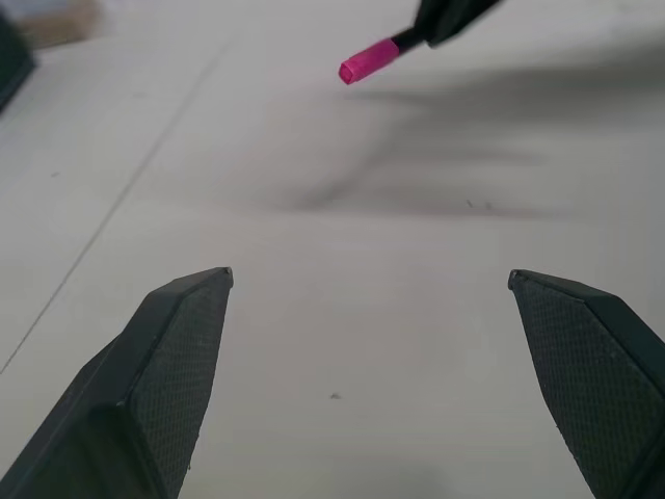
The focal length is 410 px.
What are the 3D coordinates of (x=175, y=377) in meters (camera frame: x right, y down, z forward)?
(-0.026, 0.021, 0.068)

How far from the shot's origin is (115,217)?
279mm

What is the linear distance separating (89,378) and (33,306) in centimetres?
23.3

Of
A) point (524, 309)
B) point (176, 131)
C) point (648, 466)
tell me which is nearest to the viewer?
point (648, 466)

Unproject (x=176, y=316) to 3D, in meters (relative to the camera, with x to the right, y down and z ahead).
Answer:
(-0.027, 0.011, 0.069)

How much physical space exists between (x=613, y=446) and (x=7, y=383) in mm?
261

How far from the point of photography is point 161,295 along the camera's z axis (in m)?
0.074

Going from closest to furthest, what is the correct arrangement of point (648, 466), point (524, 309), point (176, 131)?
point (648, 466)
point (524, 309)
point (176, 131)

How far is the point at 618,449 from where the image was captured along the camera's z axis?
6.5 cm

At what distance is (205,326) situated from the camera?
0.273 ft

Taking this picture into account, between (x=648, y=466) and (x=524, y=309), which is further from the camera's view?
(x=524, y=309)

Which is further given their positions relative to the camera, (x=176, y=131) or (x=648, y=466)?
(x=176, y=131)

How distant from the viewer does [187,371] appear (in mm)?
73

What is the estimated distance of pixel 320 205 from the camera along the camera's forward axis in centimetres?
25.0

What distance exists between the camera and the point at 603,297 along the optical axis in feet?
0.243

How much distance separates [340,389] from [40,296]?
20.6 centimetres

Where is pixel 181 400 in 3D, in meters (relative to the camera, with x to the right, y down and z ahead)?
(-0.026, 0.026, 0.070)

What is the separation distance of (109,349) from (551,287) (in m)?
0.084

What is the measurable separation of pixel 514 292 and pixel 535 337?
0.046 feet

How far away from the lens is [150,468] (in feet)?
0.199

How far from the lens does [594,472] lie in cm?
7.0
